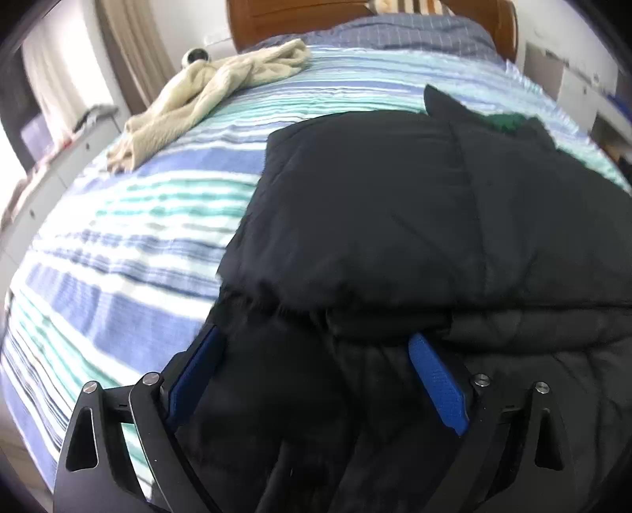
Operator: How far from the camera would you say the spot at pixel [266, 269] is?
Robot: 10 cm.
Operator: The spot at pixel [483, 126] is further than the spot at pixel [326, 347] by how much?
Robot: 7 cm.
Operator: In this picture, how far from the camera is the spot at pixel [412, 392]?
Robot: 9 cm.
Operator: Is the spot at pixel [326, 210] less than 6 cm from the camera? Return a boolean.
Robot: False
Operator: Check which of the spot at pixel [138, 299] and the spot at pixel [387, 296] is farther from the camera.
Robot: The spot at pixel [138, 299].
